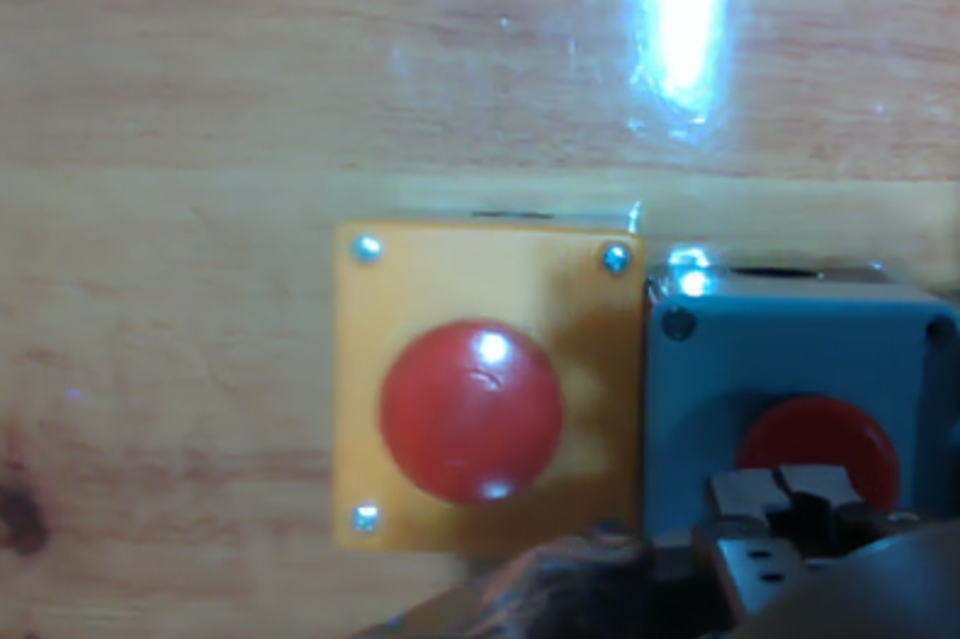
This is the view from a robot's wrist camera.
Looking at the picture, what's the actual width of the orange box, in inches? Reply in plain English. The orange box is approximately 2.8in in width.
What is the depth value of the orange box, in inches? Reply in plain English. Measured from the camera, the orange box is 10.0in away.
